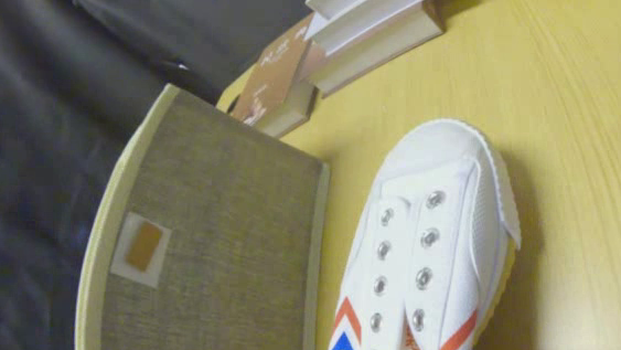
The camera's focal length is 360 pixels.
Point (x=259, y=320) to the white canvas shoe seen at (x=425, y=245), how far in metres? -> 0.166 metres.
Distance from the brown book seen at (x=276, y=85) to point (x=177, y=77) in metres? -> 0.696 metres.
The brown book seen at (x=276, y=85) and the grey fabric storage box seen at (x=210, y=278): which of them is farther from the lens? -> The brown book.
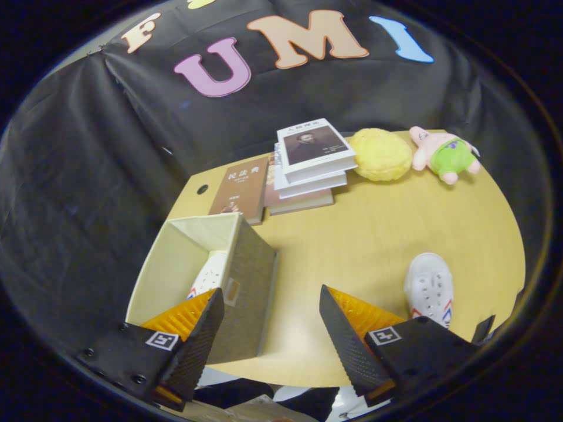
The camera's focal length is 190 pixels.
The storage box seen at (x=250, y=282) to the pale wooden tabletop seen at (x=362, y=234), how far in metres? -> 0.252 metres.
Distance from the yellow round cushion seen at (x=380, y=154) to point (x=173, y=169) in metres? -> 0.999 metres.
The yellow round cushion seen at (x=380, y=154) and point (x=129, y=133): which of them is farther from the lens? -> Point (x=129, y=133).
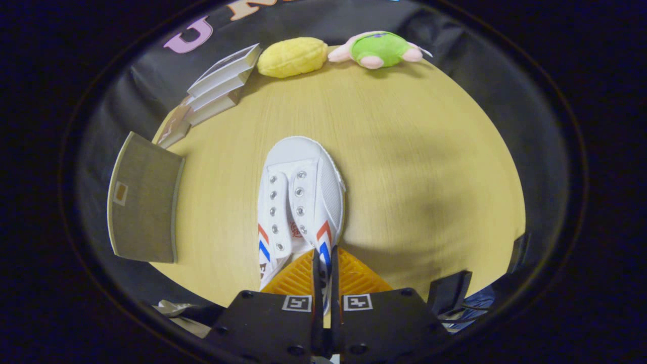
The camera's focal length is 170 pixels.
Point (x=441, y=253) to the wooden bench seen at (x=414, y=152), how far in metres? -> 0.157 metres.
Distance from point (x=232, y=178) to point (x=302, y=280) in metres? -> 0.225 metres.
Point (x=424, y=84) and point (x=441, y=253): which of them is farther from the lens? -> Point (x=424, y=84).
